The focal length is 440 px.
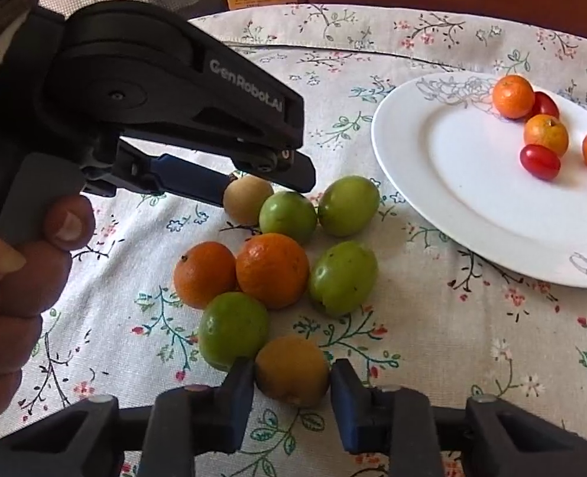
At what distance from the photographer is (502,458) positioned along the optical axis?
6.0 cm

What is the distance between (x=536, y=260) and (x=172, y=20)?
0.184m

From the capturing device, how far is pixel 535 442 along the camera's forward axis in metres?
0.068

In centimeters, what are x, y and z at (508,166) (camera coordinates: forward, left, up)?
(24.9, -13.4, 4.6)

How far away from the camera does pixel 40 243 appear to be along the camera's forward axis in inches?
4.74

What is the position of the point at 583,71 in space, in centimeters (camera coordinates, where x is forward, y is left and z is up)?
(31.0, -25.8, 15.3)

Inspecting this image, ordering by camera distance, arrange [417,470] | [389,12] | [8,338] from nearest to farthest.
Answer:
[417,470], [8,338], [389,12]

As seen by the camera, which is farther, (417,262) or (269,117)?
(417,262)

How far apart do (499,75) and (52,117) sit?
359 millimetres

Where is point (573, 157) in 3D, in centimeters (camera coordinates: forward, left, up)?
(25.4, -19.1, 5.8)

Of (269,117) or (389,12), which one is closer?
(269,117)

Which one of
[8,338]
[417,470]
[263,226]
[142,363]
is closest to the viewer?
[417,470]

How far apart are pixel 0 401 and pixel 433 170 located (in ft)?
0.772

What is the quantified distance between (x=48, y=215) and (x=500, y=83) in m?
0.292

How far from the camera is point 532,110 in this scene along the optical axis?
0.896 feet

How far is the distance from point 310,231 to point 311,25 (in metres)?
0.252

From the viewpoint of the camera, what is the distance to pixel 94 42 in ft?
0.301

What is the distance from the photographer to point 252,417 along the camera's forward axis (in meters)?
0.165

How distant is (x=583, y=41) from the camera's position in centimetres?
30.4

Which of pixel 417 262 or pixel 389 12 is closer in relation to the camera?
pixel 417 262

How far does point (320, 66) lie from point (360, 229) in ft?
0.640

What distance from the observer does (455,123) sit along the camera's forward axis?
0.279 metres

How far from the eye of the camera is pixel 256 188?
225 millimetres
